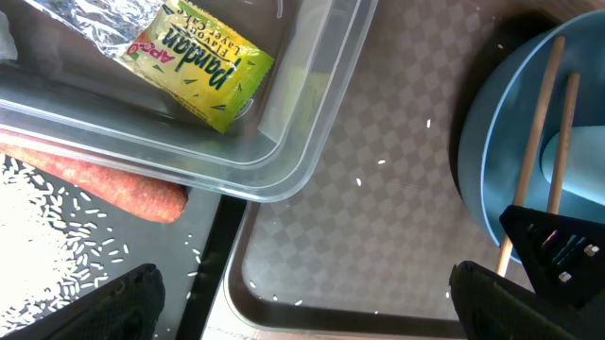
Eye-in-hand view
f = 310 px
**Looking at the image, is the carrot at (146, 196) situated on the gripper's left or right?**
left

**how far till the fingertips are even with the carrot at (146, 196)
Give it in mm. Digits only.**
77

